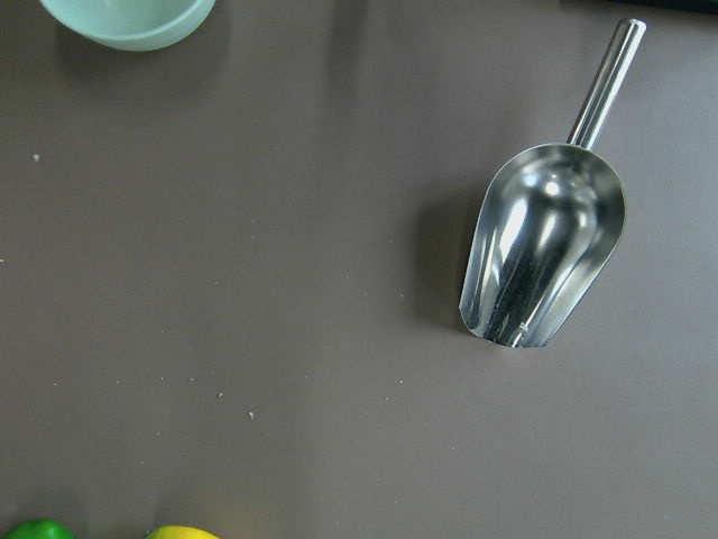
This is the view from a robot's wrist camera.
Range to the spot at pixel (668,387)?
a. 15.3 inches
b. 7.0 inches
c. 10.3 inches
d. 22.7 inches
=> a. 15.3 inches
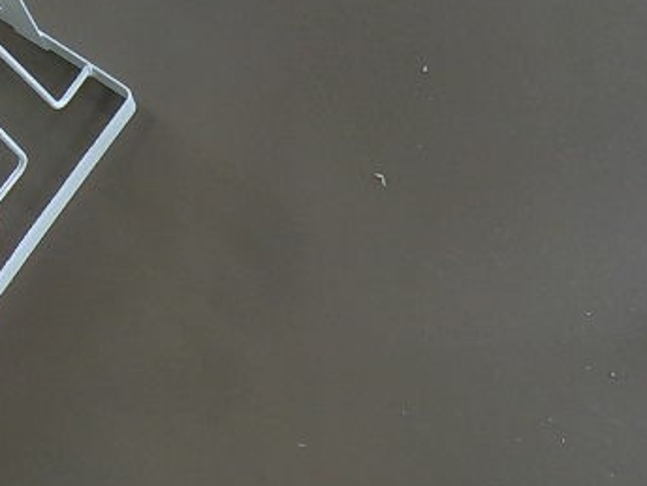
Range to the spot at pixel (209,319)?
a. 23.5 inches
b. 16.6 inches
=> b. 16.6 inches
